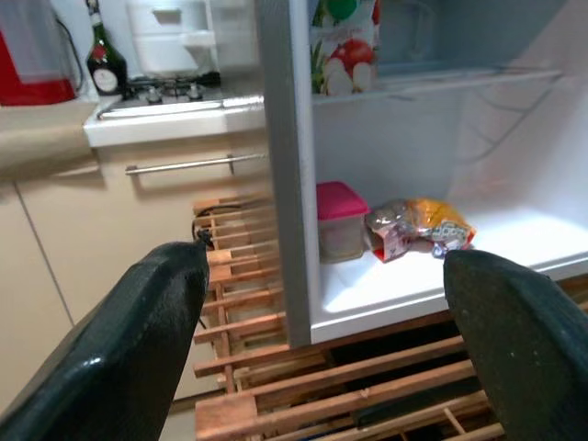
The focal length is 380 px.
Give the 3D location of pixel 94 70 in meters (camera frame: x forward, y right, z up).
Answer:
(0.945, -0.520, 0.385)

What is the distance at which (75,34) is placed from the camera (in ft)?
3.192

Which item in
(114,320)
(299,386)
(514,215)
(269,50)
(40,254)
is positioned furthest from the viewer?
(40,254)

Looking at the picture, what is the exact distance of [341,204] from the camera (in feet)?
1.386

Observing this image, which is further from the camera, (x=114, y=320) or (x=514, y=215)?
(x=514, y=215)

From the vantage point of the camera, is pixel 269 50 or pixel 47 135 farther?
pixel 47 135

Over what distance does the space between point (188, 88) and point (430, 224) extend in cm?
60.4

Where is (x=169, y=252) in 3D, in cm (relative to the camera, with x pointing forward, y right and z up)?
(8.4, -2.9, -0.7)

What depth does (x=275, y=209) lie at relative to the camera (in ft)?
0.999

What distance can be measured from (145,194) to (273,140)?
1.592 feet

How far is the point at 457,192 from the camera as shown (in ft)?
1.916

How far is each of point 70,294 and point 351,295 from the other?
0.611 metres

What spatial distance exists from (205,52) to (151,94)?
0.244 m

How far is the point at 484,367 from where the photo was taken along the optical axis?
0.084 meters

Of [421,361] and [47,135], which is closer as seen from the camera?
[421,361]

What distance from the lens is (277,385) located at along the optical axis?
0.332m

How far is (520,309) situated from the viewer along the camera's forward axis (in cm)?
6.9

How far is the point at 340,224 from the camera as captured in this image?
414 millimetres

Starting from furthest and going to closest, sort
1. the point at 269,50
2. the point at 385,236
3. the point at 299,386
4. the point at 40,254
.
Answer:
the point at 40,254 > the point at 385,236 > the point at 299,386 > the point at 269,50

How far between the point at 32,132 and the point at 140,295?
68.7 cm

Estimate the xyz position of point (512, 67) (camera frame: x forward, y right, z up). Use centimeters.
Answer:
(50.4, 29.0, 20.9)

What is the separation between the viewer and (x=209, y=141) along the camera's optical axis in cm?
67.0

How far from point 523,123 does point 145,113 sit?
1.962 feet
